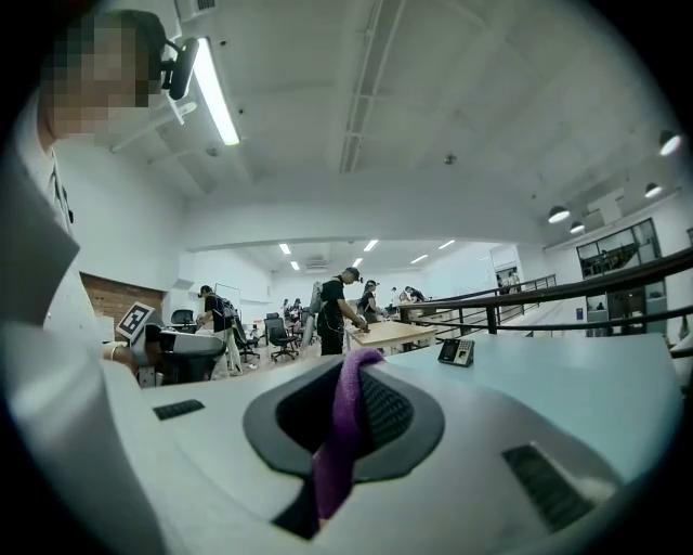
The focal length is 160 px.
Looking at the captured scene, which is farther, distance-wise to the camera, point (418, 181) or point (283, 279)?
point (283, 279)

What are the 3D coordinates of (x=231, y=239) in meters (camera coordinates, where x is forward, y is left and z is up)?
(2.196, 1.802, 0.535)

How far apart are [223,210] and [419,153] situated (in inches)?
136.64

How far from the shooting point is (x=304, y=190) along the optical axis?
248.9cm

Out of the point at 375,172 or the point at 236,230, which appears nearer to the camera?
the point at 236,230

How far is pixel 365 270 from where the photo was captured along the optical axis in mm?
5595

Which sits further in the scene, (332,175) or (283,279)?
(283,279)

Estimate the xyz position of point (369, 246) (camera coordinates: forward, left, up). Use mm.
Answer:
(4947, -682, 828)

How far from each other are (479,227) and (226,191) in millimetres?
5014

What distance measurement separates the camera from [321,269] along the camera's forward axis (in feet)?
19.002

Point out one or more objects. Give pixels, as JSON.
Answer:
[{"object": "cloth", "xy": [343, 428]}]

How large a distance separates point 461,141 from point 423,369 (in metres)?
3.286

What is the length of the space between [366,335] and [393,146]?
2.835 m

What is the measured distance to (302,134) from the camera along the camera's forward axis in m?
1.823

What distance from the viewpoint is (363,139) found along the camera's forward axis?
2071mm

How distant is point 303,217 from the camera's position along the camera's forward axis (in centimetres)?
241.7

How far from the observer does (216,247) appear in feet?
7.382

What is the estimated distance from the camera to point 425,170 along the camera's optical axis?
281.1cm
